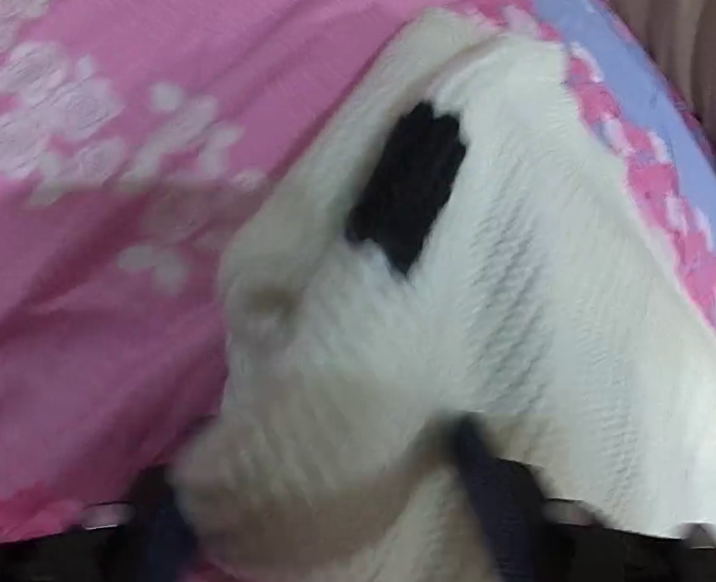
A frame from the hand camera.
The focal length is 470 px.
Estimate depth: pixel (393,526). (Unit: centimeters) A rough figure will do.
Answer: 11 cm
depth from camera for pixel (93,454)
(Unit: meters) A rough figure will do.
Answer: 0.10 m
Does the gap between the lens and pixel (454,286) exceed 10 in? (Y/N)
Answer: N
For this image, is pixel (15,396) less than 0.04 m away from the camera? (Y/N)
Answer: N
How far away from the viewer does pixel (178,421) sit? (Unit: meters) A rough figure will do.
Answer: 0.12 m
